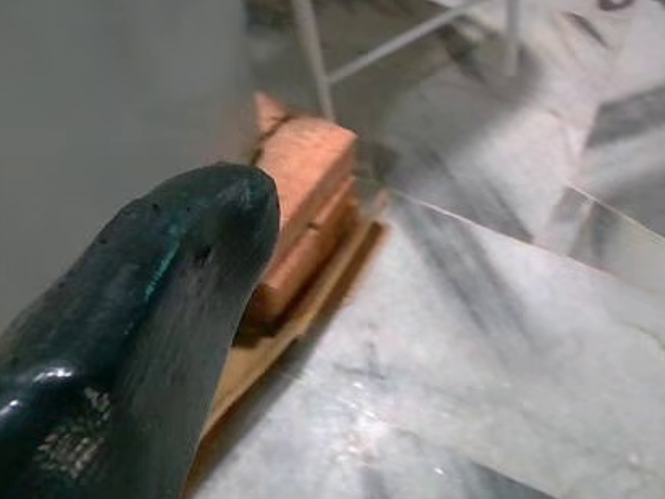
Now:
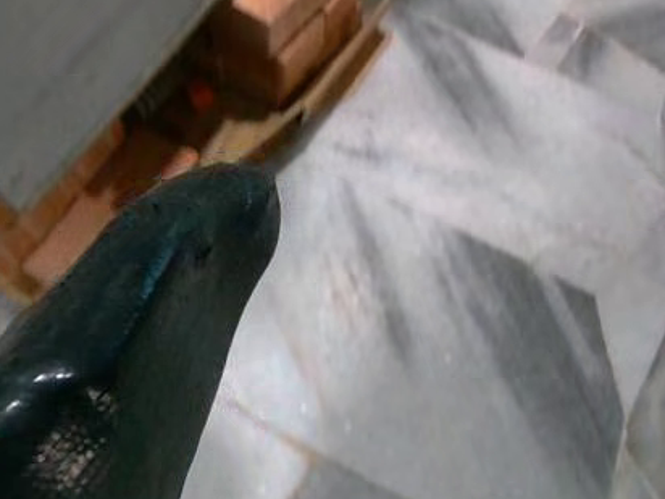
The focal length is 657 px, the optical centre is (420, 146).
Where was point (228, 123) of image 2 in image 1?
hidden
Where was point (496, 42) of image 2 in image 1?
[502, 227]
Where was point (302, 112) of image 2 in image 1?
[297, 335]
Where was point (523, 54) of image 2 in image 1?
[532, 237]
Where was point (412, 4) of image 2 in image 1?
[410, 189]
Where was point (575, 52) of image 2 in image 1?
[587, 231]
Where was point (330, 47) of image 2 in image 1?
[324, 254]
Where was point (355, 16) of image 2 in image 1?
[351, 216]
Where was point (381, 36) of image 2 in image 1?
[379, 230]
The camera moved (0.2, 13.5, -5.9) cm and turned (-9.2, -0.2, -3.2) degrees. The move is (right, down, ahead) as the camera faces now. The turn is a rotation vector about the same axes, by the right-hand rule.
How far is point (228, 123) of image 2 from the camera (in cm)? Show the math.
Same point in image 1: hidden, so can't triangulate
Depth by eye ≈ 88.5 cm
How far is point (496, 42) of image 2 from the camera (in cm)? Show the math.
Same point in image 1: (502, 227)
Lens distortion: small
Corrected for the turn = (502, 227) rotated by (9.2, 0.2, 3.2) degrees = (502, 126)
Shift in y = 126 - 42 = 84 px
Pixels from centre = 126 - 146 = -20 px
Depth = (focal length * move down - pixels from centre * move ahead) / shift = (657 * 13.5 - (-20) * (-5.9)) / 84 = (8869.5 - 118) / 84 = 8751.5 / 84 = 104.2 cm
